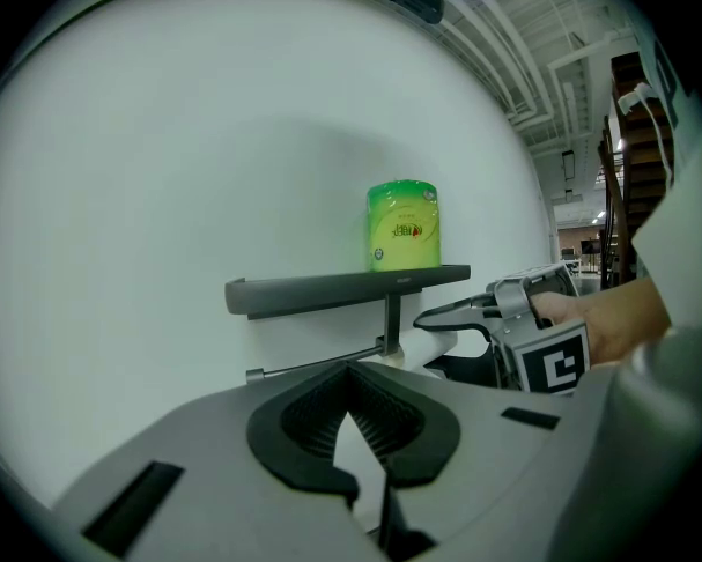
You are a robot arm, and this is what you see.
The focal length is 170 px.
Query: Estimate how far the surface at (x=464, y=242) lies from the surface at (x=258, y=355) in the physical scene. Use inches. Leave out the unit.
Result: 17.4
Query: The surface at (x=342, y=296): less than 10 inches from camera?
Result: Yes.
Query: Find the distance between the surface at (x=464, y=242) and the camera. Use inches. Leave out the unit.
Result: 13.9
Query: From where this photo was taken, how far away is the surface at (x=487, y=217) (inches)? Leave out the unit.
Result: 16.1
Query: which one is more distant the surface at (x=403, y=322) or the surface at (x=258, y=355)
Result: surface at (x=403, y=322)
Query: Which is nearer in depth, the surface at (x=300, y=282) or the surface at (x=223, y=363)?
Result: surface at (x=300, y=282)
